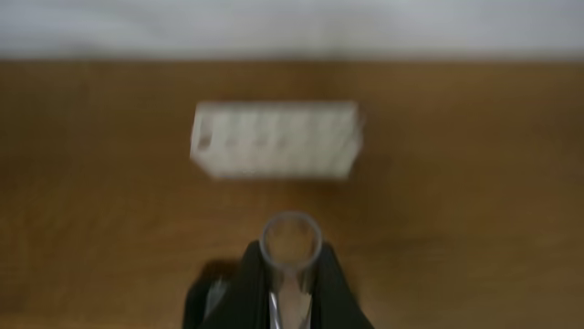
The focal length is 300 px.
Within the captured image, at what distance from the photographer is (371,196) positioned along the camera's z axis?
0.375 metres

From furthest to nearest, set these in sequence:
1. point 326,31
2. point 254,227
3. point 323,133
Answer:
1. point 326,31
2. point 254,227
3. point 323,133

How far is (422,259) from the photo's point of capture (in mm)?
349

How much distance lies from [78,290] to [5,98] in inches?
12.93

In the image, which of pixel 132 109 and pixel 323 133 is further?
pixel 132 109

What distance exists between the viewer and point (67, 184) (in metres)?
0.408

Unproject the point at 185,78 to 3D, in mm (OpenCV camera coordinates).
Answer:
(-160, -135, 447)

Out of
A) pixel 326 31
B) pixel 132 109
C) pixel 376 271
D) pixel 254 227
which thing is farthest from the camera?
pixel 132 109

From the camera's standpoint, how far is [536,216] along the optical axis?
355 mm

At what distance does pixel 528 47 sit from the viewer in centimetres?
42.1

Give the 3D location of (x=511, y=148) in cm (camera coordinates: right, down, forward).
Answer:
(28.3, -2.5, 38.2)

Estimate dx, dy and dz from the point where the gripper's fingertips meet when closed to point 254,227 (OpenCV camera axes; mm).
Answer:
(-48, 45, 276)

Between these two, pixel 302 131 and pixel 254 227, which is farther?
pixel 254 227

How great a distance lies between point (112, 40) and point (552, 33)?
0.626 metres

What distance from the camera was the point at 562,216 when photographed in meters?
0.352

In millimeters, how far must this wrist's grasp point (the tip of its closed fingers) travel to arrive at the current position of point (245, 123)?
240

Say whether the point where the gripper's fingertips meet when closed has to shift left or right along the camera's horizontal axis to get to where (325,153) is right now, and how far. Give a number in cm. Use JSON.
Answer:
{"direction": "right", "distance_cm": 3.8}

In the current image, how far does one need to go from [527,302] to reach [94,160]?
570 mm

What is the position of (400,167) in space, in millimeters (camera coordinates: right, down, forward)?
(139, 0, 384)

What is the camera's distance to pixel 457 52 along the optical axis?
42.7 centimetres

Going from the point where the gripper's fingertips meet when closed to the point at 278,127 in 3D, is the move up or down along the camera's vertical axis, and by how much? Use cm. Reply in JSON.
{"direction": "up", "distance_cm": 7.2}

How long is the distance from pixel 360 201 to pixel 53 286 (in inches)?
15.65

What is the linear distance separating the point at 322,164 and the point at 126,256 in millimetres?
272

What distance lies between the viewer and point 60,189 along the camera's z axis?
1.334 ft

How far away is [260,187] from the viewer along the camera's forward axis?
389mm

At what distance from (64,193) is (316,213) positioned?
0.344 meters

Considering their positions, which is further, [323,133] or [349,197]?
[349,197]
